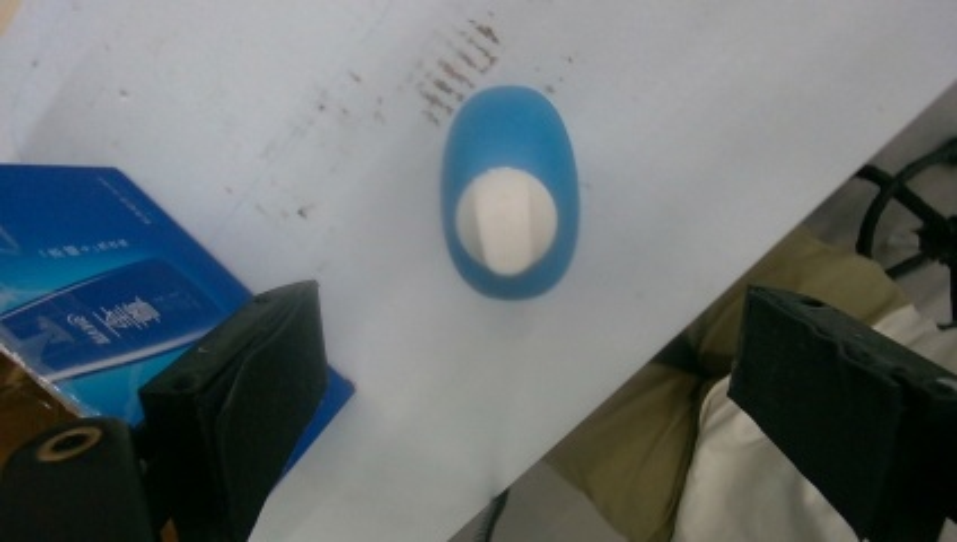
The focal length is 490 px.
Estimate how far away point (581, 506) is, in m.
1.060
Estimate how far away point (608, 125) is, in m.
0.330
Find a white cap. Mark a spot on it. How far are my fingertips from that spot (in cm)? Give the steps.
Where the fingertips would meet: at (520, 303), depth ≈ 11.4 cm
White cap: at (506, 213), depth ≈ 15.1 cm
Ahead = object depth − fingertip depth = 15.1 − 11.4 = 3.7 cm
Right of the fingertips ≈ -0.1 cm
Down from the fingertips ≈ -2.5 cm
Straight-line distance = √(ahead² + right² + down²) = √(3.7² + (-0.1)² + (-2.5)²) = 4.5 cm
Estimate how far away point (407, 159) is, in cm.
34.5
